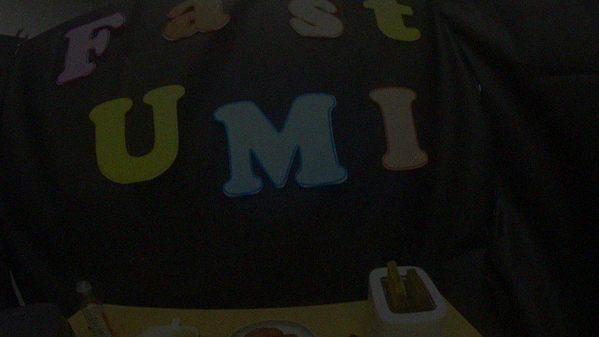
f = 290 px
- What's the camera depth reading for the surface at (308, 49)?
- roughly 86.2cm
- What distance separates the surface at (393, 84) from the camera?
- roughly 89.4cm
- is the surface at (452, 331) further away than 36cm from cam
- yes
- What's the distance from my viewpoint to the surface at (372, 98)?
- roughly 87.6cm
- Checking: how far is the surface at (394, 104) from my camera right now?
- roughly 88.5cm
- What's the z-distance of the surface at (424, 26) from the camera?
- roughly 94.3cm
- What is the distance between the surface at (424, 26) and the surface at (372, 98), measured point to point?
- roughly 51.2cm
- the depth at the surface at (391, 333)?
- roughly 37.8cm
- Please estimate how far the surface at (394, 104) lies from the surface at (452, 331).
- roughly 76.4cm
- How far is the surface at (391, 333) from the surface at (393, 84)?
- roughly 83.2cm
